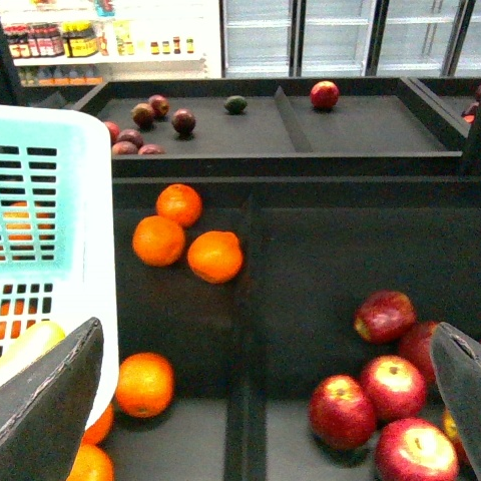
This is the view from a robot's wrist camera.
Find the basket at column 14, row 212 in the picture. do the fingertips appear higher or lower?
The fingertips are lower in the picture.
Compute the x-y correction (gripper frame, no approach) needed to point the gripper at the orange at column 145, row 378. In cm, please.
Move 11.5 centimetres left and 31.1 centimetres down.
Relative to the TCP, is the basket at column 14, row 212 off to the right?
no
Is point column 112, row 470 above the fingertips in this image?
No.
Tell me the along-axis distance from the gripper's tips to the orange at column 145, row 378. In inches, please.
I'd say 10.2 inches.
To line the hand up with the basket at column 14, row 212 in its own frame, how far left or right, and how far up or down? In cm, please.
Go 23.2 centimetres left and 10.4 centimetres down.
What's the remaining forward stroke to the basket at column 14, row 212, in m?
It's 0.289 metres.
